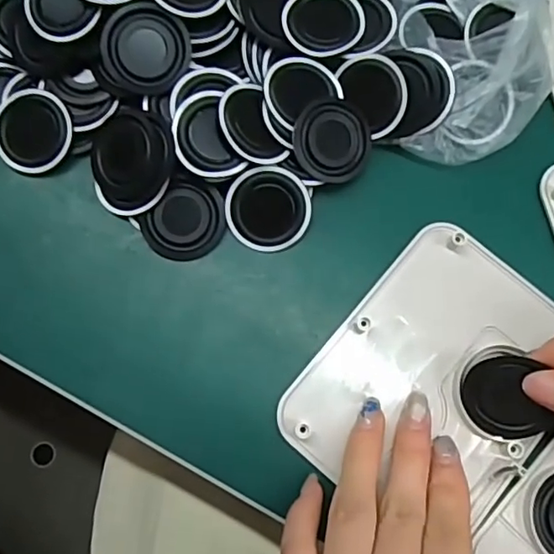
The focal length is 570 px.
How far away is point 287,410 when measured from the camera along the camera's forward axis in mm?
248

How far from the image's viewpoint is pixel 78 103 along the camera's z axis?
10.45 inches

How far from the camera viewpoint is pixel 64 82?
266mm

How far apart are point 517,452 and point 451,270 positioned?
0.084 metres

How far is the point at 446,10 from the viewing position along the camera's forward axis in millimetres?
279

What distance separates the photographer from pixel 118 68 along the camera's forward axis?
0.253 m

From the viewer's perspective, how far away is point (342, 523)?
0.214 m

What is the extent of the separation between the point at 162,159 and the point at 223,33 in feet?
0.222

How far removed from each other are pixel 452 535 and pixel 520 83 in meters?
0.203

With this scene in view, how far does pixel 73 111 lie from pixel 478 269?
0.203m

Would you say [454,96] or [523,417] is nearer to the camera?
[523,417]

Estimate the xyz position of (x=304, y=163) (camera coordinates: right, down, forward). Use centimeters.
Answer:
(1.2, -5.2, 25.9)

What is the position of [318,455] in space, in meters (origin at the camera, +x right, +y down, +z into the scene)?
(0.018, 0.076, 0.242)

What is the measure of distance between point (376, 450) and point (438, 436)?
3.1 cm

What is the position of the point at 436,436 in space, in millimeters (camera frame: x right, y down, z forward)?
(69, 69, 247)

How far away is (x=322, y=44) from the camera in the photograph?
268 millimetres

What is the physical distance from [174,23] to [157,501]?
301 mm

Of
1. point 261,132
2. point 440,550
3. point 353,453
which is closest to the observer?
point 440,550

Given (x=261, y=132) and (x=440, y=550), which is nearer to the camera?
(x=440, y=550)

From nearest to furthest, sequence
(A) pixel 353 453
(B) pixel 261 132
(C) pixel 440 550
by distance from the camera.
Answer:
1. (C) pixel 440 550
2. (A) pixel 353 453
3. (B) pixel 261 132

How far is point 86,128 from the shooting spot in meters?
0.267

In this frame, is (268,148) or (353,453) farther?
(268,148)

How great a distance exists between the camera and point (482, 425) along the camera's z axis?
0.797 ft
